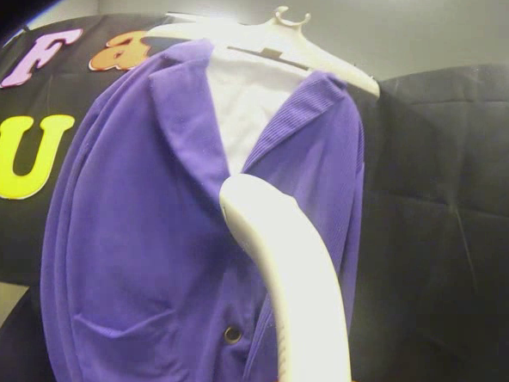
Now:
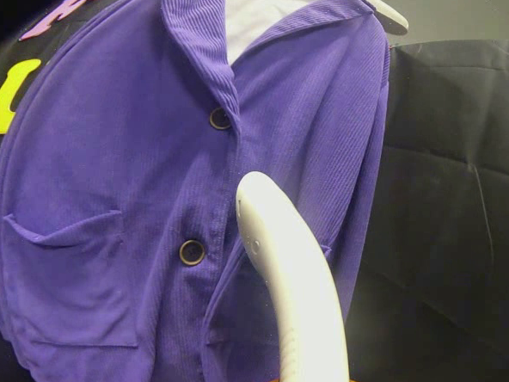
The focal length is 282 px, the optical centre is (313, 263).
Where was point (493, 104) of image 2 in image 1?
[468, 140]
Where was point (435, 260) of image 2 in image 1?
[428, 297]
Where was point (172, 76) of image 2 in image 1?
[191, 203]
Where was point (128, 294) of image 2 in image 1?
[187, 364]
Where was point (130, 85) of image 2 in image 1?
[158, 211]
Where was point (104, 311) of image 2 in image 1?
[169, 376]
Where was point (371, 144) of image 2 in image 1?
[354, 230]
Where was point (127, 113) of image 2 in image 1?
[163, 235]
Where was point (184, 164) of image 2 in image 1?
[217, 273]
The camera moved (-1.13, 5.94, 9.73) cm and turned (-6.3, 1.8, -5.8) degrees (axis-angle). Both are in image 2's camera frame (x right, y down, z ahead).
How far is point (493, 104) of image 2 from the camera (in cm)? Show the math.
Same point in image 1: (468, 140)
Lens distortion: too large to triangulate
Depth: about 49.5 cm
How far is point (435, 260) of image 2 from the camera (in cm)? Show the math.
Same point in image 1: (428, 297)
Lens distortion: too large to triangulate
Depth: about 59.8 cm
